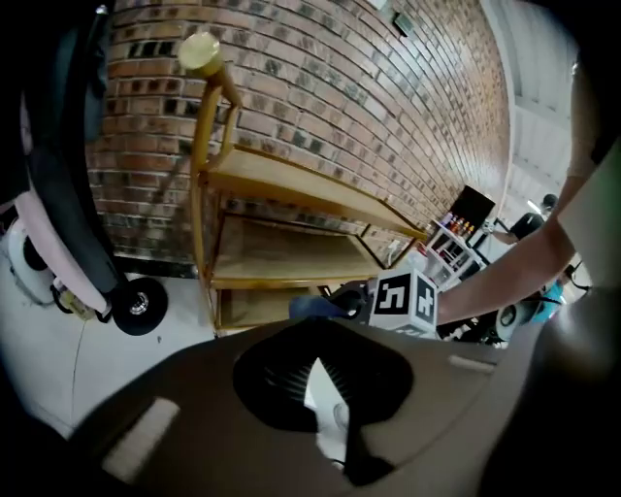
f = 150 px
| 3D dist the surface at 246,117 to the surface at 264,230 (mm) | 370 |
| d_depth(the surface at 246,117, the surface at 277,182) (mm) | 87 |
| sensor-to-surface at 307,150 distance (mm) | 473 |
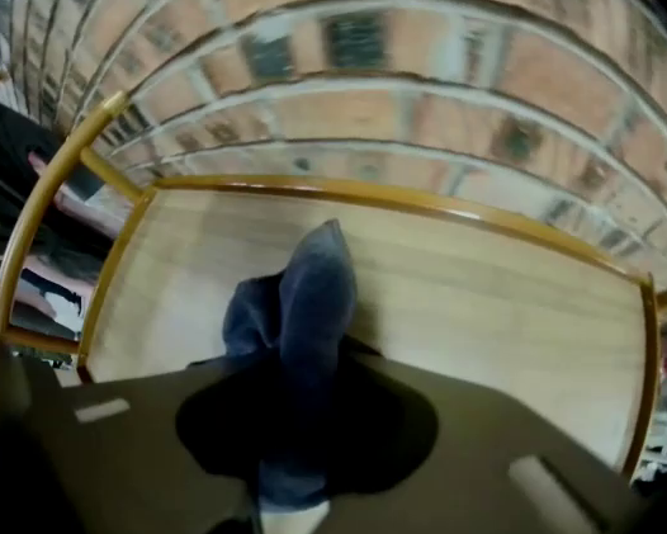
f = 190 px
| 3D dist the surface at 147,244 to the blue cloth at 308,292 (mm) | 213 |
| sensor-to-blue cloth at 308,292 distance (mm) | 87 |
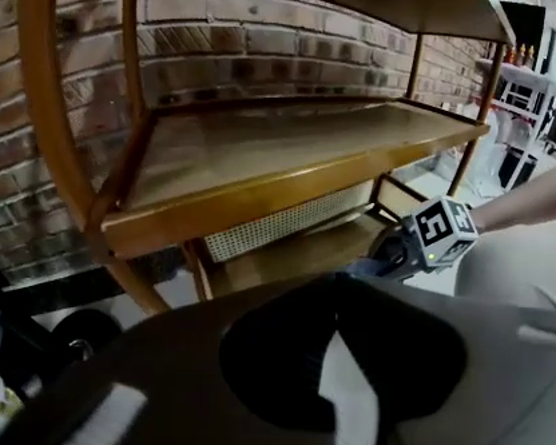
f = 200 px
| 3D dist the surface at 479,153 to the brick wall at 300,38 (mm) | 1123 |
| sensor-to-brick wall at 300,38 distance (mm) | 326 |
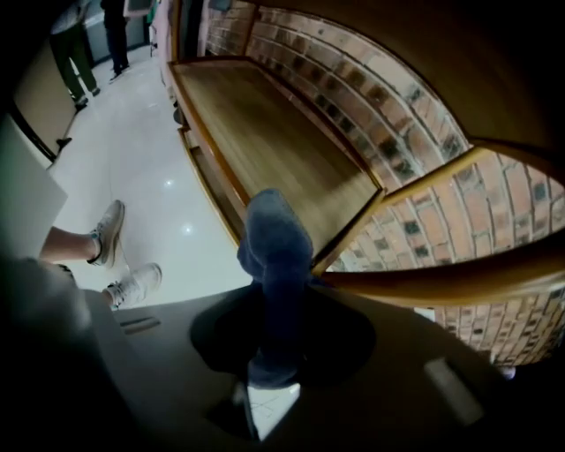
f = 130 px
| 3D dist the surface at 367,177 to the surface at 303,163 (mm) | 179 |
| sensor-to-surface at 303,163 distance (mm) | 210 |
